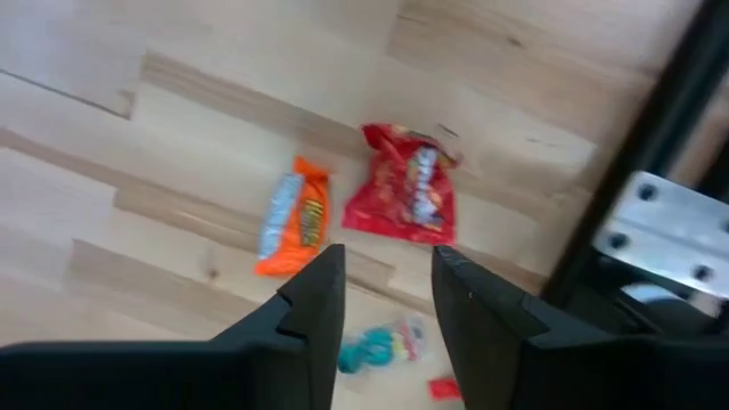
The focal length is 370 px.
**Question:** Relative to the gripper, how far over to the left or right is the red candy packet at (401, 206)?
**Answer:** 11 millimeters right

**Question:** Tell me the along-axis distance from the gripper's tips to the red candy packet at (401, 206).
**Answer:** approx. 105 millimeters

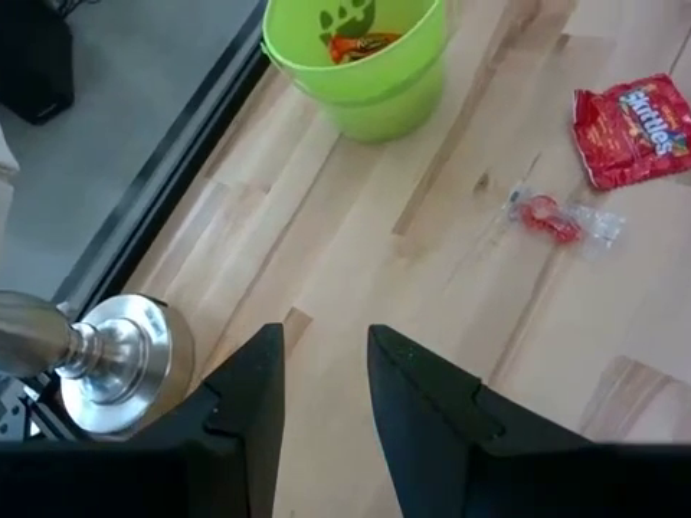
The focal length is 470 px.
**Question:** Relative to the gripper, how far over to the left or right is the red candy packet at (641, 138)?
**Answer:** 247 millimeters right

**Question:** Tell me the along-axis distance from the gripper's tips to the red candy packet at (641, 138).
**Answer:** approx. 249 millimeters

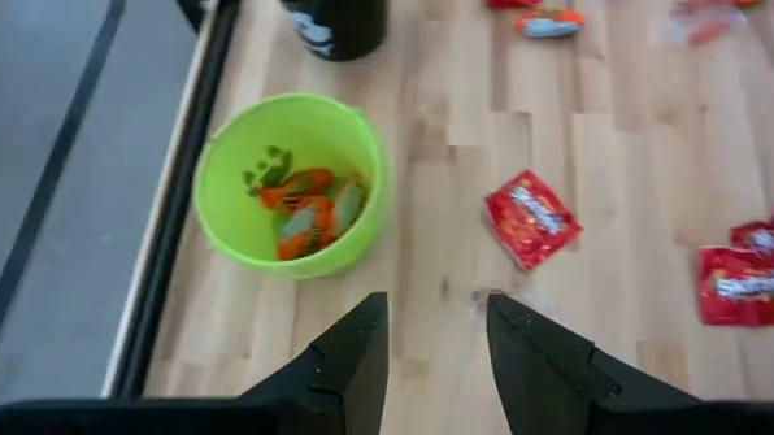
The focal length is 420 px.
**Question:** Relative to the gripper, how far over to the left or right is the red packet at (534, 226)?
**Answer:** 118 millimeters right

**Question:** Tell me the along-axis distance from the gripper's tips to the black cup at (340, 25).
**Answer:** approx. 386 millimeters

